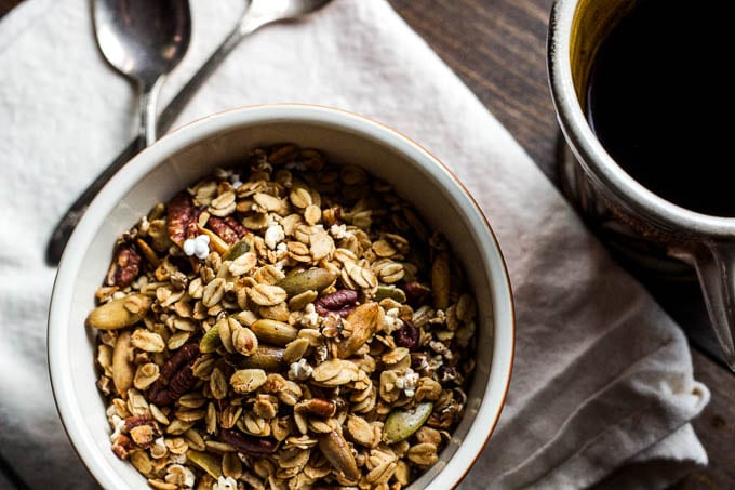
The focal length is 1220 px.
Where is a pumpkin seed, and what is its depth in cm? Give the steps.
Position in the image: (405, 422)
Edge pixels: (383, 437), (432, 404)
Apparent size = √((432 - 383)² + (437 - 404)²) = 59 px
True size ≈ 1.7 cm
Distance from the camera = focal length · true size / apparent size = 1220 · 1.7 / 59 = 35.2 cm
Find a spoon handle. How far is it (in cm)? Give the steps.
Position in the image: (141, 141)
Edge pixels: (45, 260), (251, 17)
Apparent size = √((251 - 45)² + (260 - 17)²) = 319 px
True size ≈ 10.6 cm
Distance from the camera = focal length · true size / apparent size = 1220 · 10.6 / 319 = 40.5 cm
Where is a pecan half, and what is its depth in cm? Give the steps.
Position in the image: (175, 376)
Edge pixels: (157, 405), (197, 343)
Apparent size = √((197 - 157)² + (405 - 343)²) = 74 px
True size ≈ 2.1 cm
Distance from the camera = focal length · true size / apparent size = 1220 · 2.1 / 74 = 34.6 cm
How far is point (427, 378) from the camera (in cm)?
35.8
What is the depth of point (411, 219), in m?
0.38
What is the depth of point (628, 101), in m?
0.35
